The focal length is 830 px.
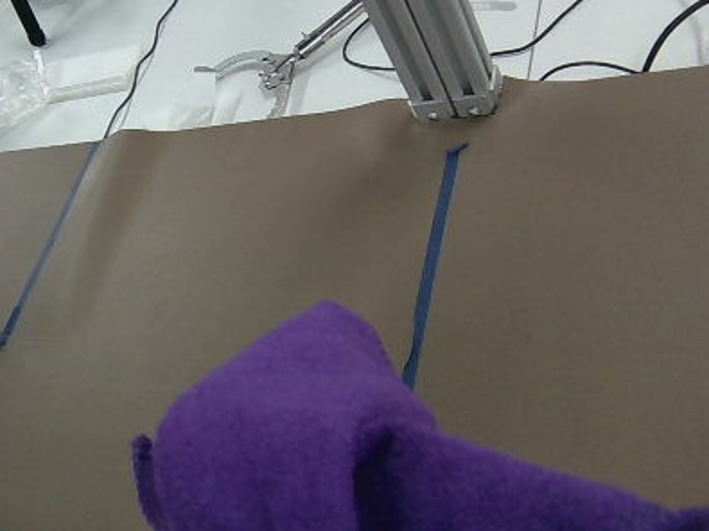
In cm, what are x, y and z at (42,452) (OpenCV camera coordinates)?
(-24.7, 14.9, 64.2)

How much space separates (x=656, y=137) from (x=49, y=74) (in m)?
0.893

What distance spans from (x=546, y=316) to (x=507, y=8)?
442 mm

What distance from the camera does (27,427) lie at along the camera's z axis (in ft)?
2.174

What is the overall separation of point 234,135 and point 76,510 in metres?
0.354

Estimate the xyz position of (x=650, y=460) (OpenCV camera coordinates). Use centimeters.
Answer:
(15.8, 10.5, 47.0)

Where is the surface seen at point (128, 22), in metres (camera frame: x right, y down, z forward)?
(-0.325, -0.351, 1.160)

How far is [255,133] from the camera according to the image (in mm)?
748

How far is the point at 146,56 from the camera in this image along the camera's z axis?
109.1 centimetres

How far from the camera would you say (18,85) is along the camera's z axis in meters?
1.167

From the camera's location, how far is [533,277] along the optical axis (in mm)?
556

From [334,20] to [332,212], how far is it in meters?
0.365

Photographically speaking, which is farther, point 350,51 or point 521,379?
point 350,51

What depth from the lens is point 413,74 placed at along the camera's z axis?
0.621 metres

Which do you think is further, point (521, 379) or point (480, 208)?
point (480, 208)

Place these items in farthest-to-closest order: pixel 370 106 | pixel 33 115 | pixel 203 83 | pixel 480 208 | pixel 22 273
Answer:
1. pixel 33 115
2. pixel 203 83
3. pixel 22 273
4. pixel 370 106
5. pixel 480 208

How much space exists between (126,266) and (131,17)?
58.3cm

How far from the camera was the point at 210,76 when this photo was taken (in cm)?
99.8

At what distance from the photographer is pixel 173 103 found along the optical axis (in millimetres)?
1006

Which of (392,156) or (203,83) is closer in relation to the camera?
(392,156)

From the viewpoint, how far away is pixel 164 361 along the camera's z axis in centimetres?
64.4

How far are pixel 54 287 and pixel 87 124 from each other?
0.384 meters

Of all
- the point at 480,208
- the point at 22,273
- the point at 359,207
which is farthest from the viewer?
the point at 22,273
